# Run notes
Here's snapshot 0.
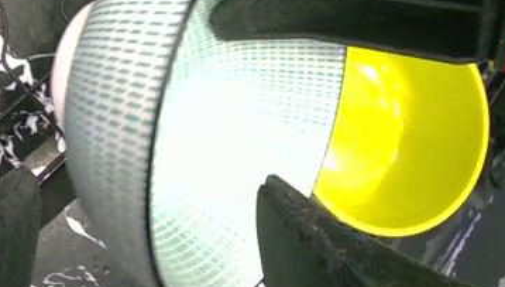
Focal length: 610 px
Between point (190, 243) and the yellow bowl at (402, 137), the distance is 20.1 centimetres.
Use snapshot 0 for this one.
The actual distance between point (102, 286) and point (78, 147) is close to 20.6 centimetres.
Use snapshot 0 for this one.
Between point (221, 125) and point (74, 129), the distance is 8.2 centimetres.
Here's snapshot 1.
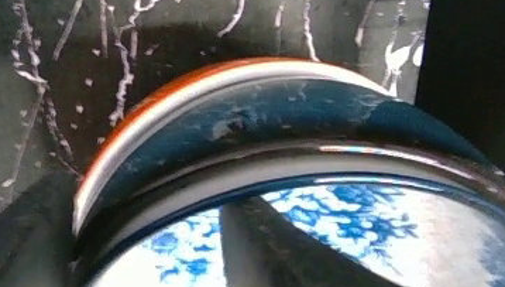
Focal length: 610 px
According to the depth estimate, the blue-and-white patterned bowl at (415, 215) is 18.0 centimetres from the camera.
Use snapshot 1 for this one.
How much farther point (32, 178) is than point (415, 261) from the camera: 3.0 centimetres.
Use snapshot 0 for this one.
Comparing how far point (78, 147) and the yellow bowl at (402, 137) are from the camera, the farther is the yellow bowl at (402, 137).
